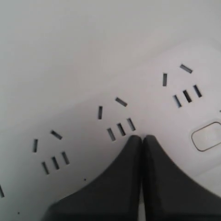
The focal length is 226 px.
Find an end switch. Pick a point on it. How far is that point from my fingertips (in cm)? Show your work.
Where the fingertips would meet: pixel (142, 164), depth ≈ 12.0 cm
End switch: pixel (209, 135), depth ≈ 12.6 cm
Forward = object depth − fingertip depth = 12.6 − 12.0 = 0.6 cm
Right of the fingertips ≈ 3.7 cm
Down from the fingertips ≈ -1.4 cm
Straight-line distance = √(forward² + right² + down²) = √(0.6² + 3.7² + (-1.4)²) = 4.0 cm
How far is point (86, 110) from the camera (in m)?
0.131
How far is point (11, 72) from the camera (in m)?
0.147
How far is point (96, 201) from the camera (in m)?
0.059
